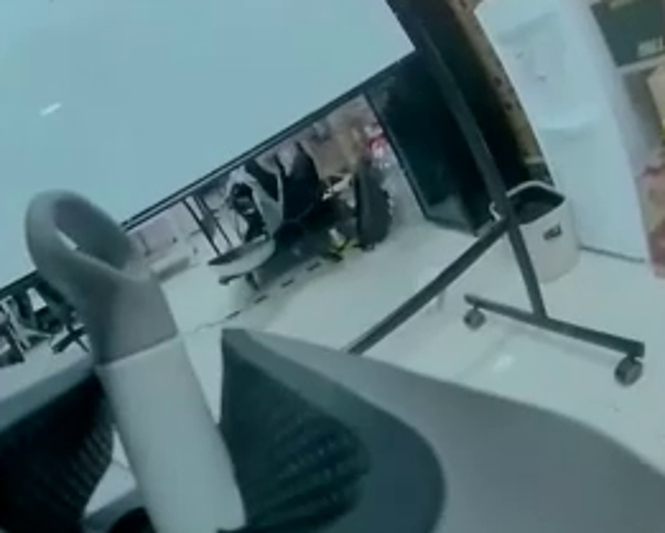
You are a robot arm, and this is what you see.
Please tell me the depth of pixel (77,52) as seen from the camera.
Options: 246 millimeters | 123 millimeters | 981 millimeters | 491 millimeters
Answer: 491 millimeters
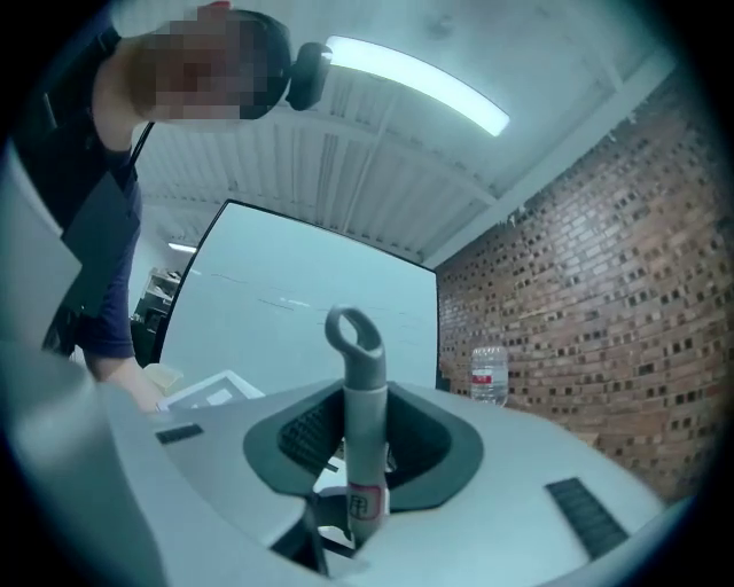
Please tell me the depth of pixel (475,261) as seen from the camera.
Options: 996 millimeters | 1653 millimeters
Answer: 1653 millimeters
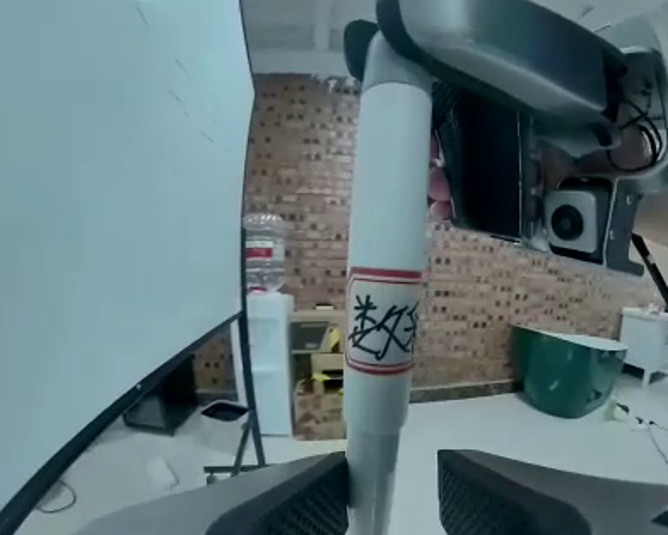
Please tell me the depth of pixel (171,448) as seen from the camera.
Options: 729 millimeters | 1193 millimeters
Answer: 1193 millimeters
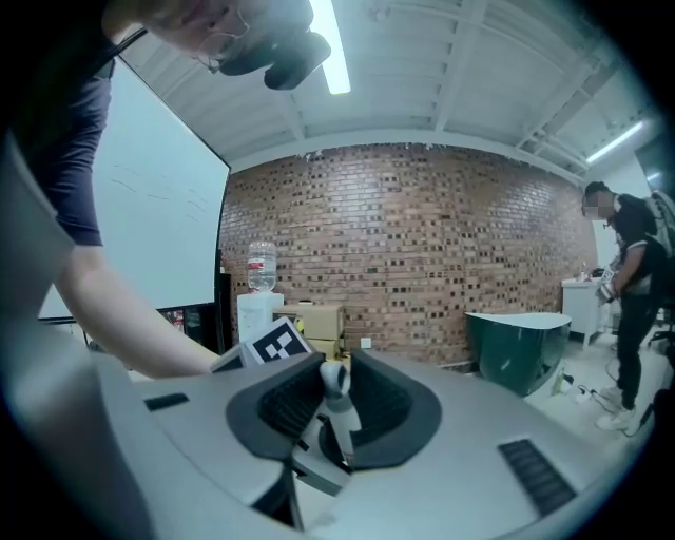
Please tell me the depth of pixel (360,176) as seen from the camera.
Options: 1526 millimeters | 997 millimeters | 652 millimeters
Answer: 1526 millimeters
